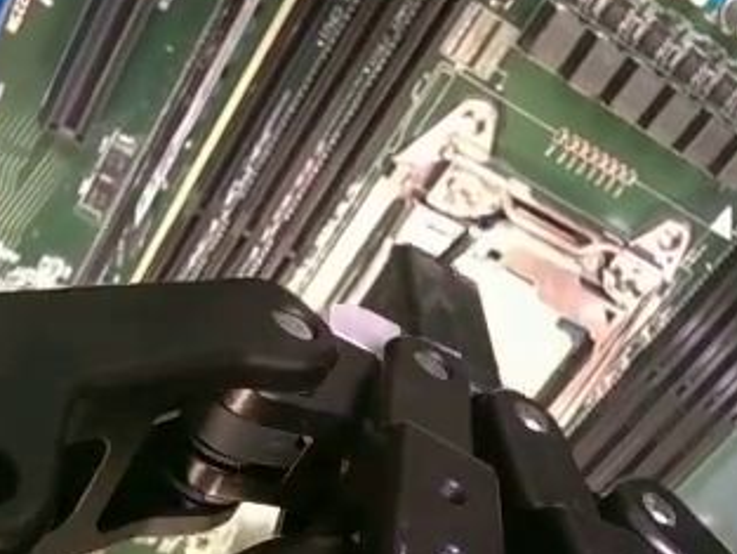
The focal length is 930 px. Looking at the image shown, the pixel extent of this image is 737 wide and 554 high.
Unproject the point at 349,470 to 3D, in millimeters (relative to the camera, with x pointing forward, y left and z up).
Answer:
(102, 2, -21)

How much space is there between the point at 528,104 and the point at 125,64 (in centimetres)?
7.7

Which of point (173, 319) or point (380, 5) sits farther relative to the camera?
point (380, 5)

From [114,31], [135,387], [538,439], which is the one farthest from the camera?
[114,31]

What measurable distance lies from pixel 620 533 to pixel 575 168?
112mm

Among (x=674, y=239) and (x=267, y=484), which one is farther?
(x=674, y=239)

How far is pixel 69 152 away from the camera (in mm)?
178

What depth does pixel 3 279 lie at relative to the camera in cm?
18.9

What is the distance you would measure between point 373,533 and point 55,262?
127mm

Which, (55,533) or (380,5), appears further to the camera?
(380,5)

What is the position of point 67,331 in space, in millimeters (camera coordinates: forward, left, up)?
(89, 29, -5)

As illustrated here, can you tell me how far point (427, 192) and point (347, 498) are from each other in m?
0.101

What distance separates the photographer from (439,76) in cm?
18.1

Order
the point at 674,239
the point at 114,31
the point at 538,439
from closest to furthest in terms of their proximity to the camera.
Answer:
the point at 538,439 < the point at 114,31 < the point at 674,239

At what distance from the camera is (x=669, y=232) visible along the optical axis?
0.208m

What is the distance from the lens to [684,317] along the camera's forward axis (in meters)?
0.219

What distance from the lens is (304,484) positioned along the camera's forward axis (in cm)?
10.9

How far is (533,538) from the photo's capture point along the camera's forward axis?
0.097 meters

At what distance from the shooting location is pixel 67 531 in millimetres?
91

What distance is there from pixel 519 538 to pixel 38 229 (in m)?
0.123

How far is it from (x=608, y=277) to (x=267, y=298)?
0.373 ft

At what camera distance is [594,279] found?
208mm

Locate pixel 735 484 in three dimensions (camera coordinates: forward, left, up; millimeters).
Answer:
(243, -98, -56)
